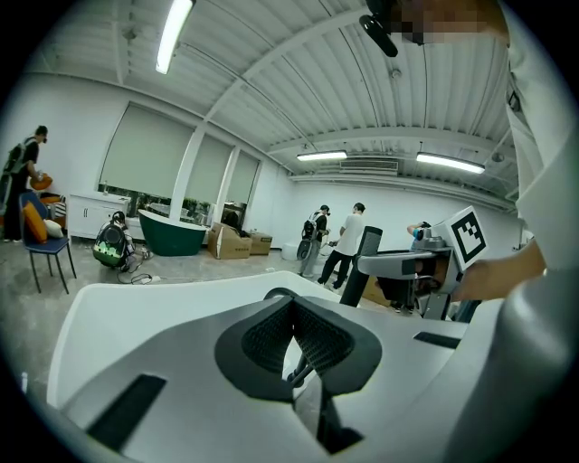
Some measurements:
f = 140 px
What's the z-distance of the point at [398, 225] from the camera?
Estimated at 264.4 cm.
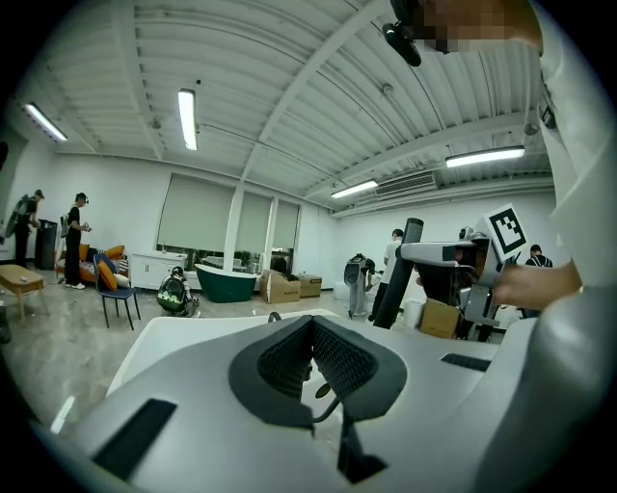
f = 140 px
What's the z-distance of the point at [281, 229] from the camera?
Estimated at 384.5 cm.
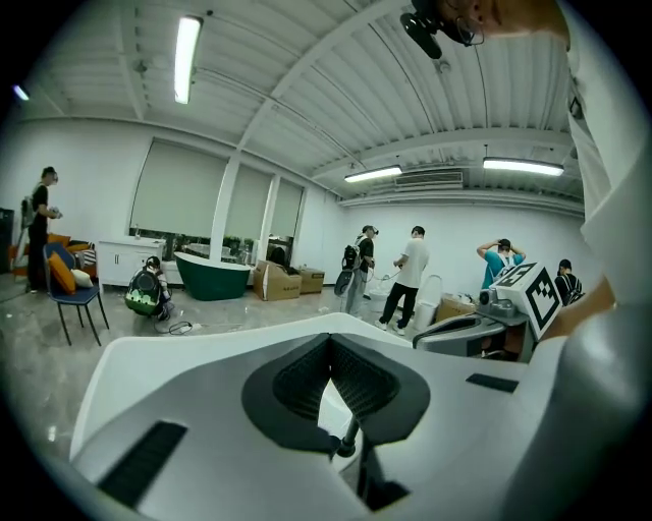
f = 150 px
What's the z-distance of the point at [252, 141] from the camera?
Estimated at 224.9 cm.
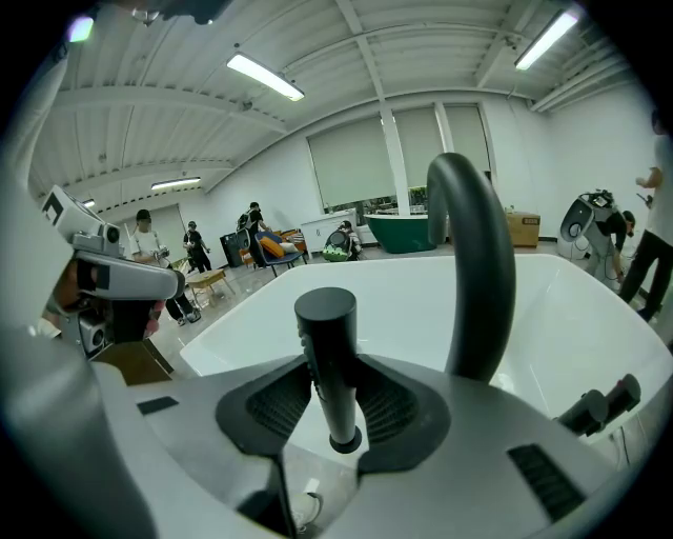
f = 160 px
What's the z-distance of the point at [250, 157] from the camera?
Estimated at 287.2 cm.
